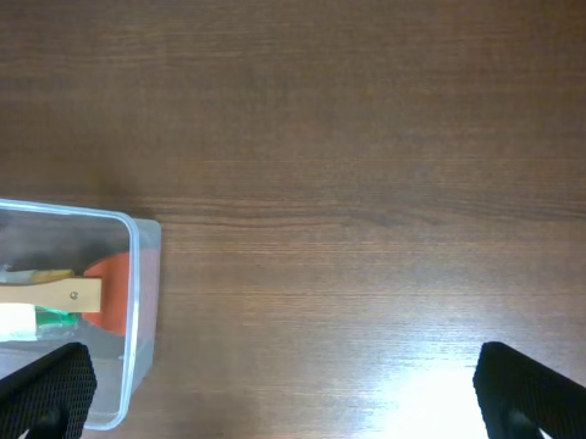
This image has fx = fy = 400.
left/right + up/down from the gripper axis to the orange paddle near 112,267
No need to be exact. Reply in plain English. Move 17 cm to the left and 14 cm down.
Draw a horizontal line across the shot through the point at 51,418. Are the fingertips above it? Yes.
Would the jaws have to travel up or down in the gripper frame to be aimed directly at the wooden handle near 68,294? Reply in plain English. It's down in the gripper's frame.
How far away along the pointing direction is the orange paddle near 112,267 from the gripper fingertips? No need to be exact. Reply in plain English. Something like 27 cm.
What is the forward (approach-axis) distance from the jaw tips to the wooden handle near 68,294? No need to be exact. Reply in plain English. About 25 cm, forward only.
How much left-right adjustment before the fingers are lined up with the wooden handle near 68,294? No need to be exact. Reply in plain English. 21 cm to the left.
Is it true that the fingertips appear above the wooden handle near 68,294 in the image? No.
